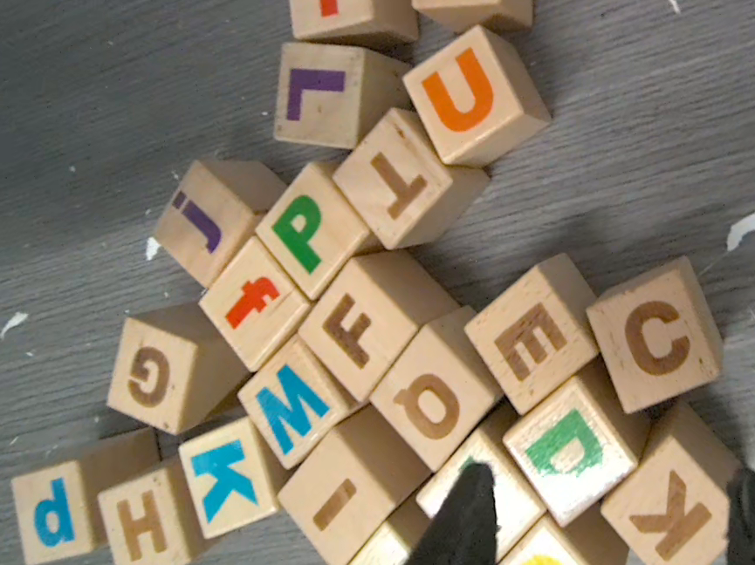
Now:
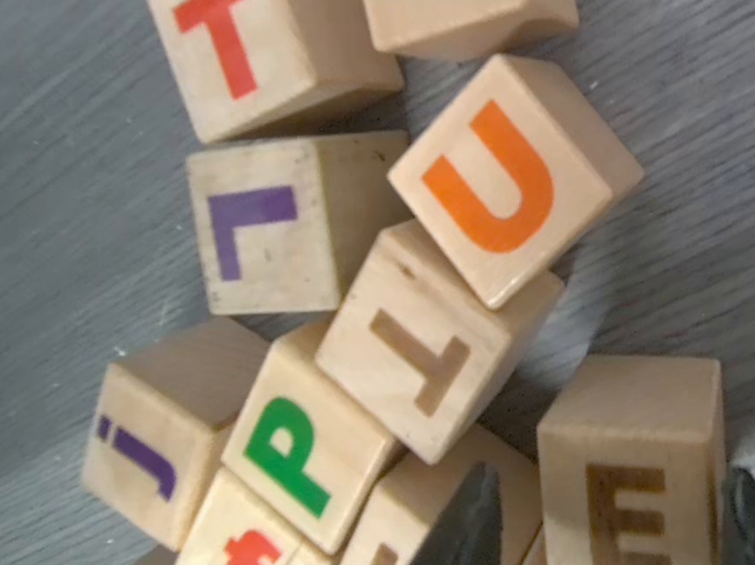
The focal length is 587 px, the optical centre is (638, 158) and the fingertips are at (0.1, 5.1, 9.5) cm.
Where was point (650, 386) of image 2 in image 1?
[526, 238]
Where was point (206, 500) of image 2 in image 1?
[237, 256]
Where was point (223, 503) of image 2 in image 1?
[248, 258]
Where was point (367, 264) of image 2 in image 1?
[378, 125]
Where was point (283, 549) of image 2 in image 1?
[280, 292]
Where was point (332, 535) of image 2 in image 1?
[316, 287]
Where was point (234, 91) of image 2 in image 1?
[323, 12]
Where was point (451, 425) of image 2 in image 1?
[406, 226]
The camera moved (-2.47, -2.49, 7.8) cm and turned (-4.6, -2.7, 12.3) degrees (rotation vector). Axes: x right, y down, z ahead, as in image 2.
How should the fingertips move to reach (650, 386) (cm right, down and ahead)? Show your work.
Match in image 1: (526, 238)
Lens distortion: small
Corrected for the turn = (526, 238) rotated by (4.6, 2.7, -12.3) degrees = (569, 209)
Shift in y = 209 - 386 = -177 px
Pixels from centre = 209 - 158 = 51 px
Depth = (focal length × move down - pixels from centre × move ahead) / shift = (587 × (-2.49) - 51 × 7.8) / (-177) = (-1461.63 - 397.8) / (-177) = -1859.43 / (-177) = 10.5 cm
Right of the camera ≈ 0.2 cm
Down from the camera ≈ 3.8 cm
Offset = (right, down, depth) - fingertips = (0.2, 3.8, 10.5) - (0.1, 5.1, 9.5) = (0.1, -1.3, 1.0) cm
Between the fingers? maybe
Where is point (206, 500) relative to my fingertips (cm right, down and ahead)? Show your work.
Match in image 1: (237, 256)
Lens distortion: small
Corrected for the turn = (237, 256) rotated by (4.6, 2.7, -12.3) degrees = (305, 283)
Shift in y = 283 - 500 = -217 px
Pixels from centre = 283 - 158 = 125 px
Depth = (focal length × move down - pixels from centre × move ahead) / shift = (587 × (-2.49) - 125 × 7.8) / (-217) = (-1461.63 - 975) / (-217) = -2436.63 / (-217) = 11.2 cm
Right of the camera ≈ -8.3 cm
Down from the camera ≈ 6.1 cm
Offset = (right, down, depth) - fingertips = (-8.3, 6.1, 11.2) - (0.1, 5.1, 9.5) = (-8.4, 1.0, 1.7) cm
Between the fingers? no
